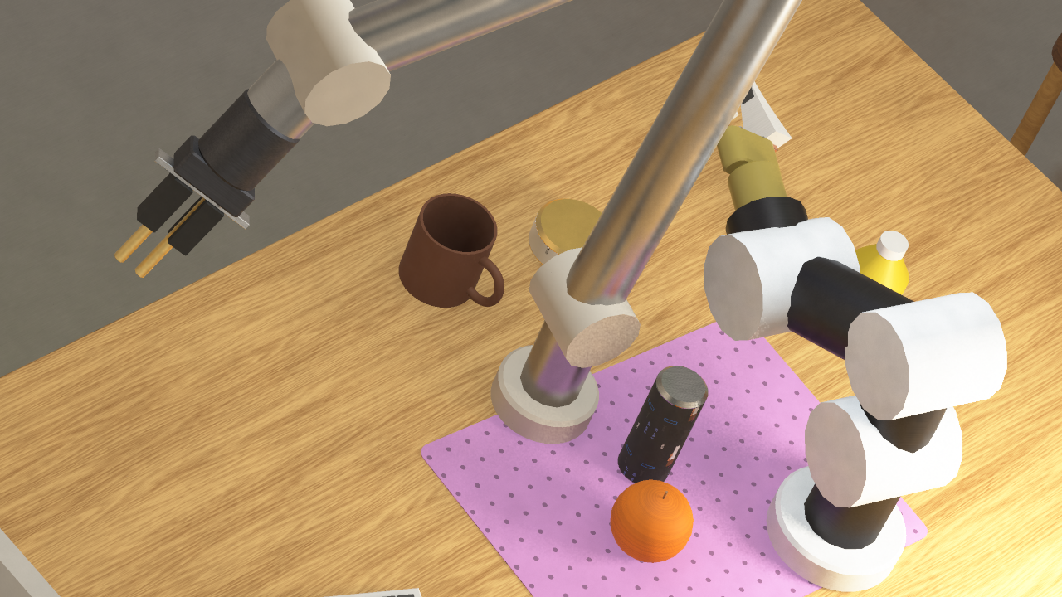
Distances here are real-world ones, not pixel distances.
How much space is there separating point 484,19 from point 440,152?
2.113 metres

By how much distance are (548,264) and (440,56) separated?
5.940ft

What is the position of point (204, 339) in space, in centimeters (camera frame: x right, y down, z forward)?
(-32.0, 4.0, 385.4)

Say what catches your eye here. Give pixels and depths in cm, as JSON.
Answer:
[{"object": "can", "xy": [663, 424], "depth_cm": 381.8}]

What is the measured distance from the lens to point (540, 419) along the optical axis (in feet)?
12.677

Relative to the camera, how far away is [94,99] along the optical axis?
17.490ft

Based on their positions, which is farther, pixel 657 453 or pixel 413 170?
pixel 413 170

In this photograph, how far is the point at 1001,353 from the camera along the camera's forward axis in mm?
3701

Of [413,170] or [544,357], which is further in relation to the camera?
[413,170]

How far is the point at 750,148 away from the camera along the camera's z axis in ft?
12.707

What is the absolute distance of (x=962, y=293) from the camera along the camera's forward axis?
373.7 centimetres

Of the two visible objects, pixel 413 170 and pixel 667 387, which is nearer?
pixel 667 387

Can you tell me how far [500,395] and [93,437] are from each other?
41.4cm

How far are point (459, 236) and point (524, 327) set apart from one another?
115 millimetres

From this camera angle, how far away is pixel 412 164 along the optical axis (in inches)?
213.54

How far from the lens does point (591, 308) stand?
12.353 feet

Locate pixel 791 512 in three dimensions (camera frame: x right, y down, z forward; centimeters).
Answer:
(25.7, 21.1, 387.8)

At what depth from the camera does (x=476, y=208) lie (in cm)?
396.7
